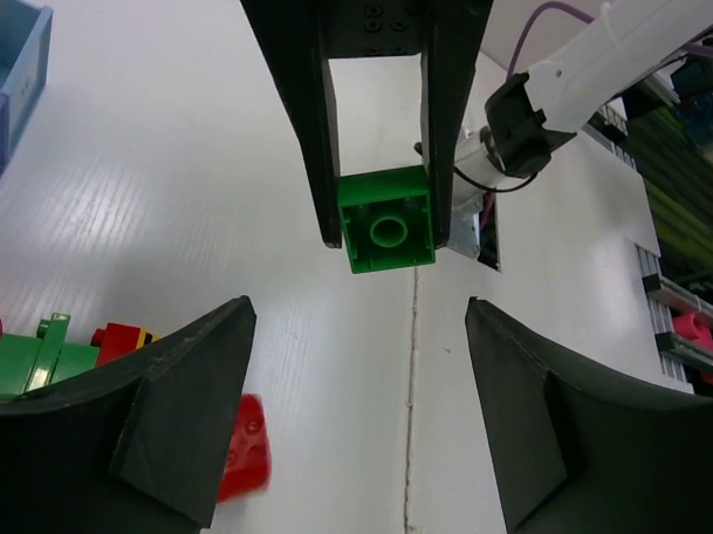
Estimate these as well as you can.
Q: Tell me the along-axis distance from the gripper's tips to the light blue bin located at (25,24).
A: 21.8 cm
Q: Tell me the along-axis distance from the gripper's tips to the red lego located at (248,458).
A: 0.8 cm
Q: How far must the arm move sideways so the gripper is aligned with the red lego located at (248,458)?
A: 7.8 cm left
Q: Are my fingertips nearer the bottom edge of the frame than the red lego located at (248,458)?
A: no
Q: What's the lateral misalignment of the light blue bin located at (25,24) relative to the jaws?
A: 21.6 cm left
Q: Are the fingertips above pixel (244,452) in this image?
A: yes
